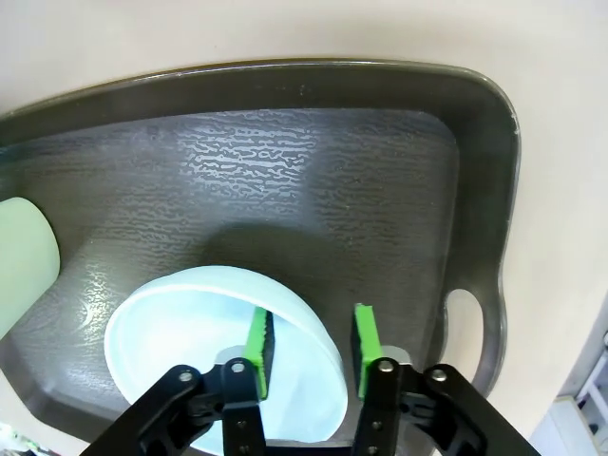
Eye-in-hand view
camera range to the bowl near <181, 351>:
17 centimeters
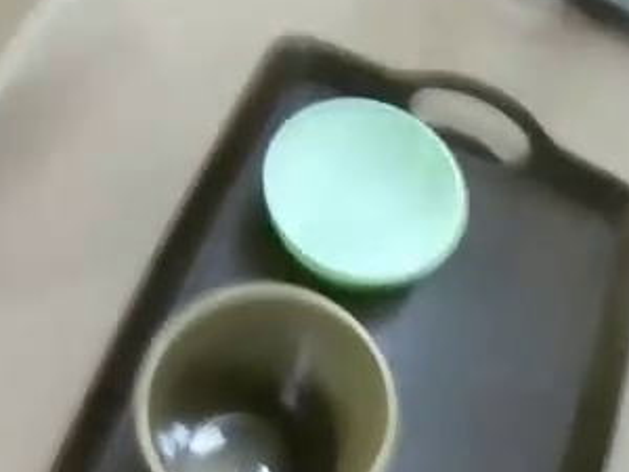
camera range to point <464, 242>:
48 centimeters
